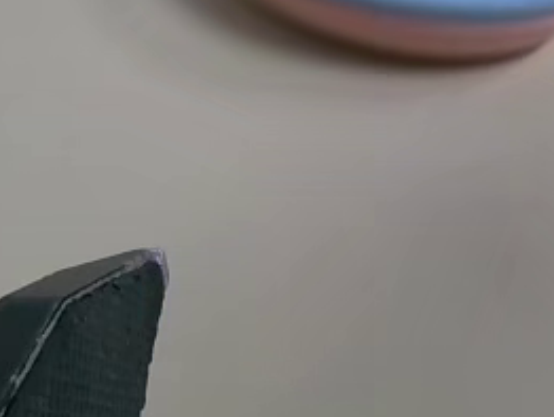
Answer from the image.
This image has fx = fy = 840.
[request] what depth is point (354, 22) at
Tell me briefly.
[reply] The camera depth at point (354, 22) is 311 mm.
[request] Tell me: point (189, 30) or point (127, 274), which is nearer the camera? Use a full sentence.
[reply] Point (189, 30) and point (127, 274) differ in depth, and the closer of them is point (127, 274).
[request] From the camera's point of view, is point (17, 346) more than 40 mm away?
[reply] yes
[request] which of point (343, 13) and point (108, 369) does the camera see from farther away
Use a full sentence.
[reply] Between point (343, 13) and point (108, 369), the more distant from the lens is point (343, 13).
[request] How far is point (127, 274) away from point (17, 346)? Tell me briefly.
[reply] The 3D distance between point (127, 274) and point (17, 346) comes to 23 mm.
